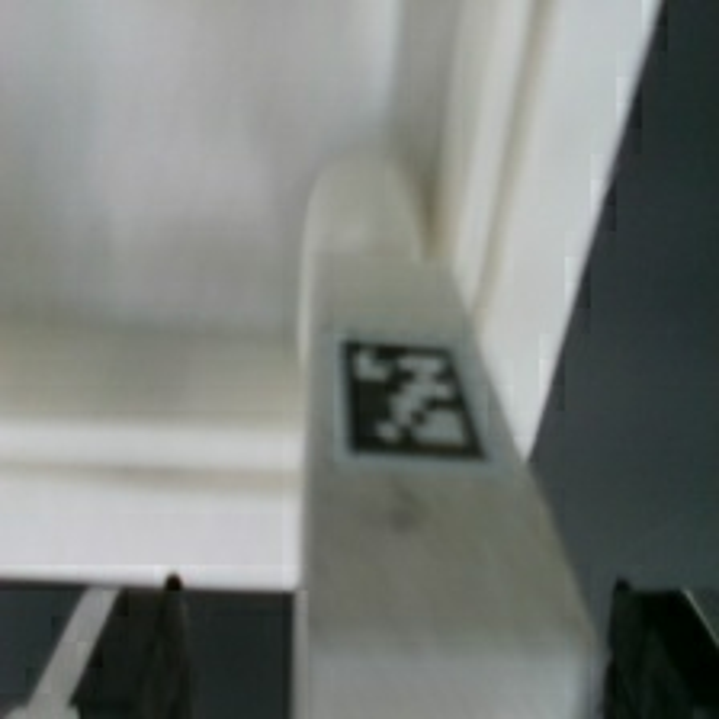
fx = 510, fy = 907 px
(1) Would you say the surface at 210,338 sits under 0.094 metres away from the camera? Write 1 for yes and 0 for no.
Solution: 0
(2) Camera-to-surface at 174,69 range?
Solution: 0.128 metres
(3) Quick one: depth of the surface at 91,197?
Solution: 0.136 metres
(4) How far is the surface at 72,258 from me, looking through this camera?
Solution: 0.141 metres
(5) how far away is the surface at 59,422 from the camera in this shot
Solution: 0.127 metres
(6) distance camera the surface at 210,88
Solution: 0.130 metres
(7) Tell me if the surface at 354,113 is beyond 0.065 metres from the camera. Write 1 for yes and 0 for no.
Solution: 1
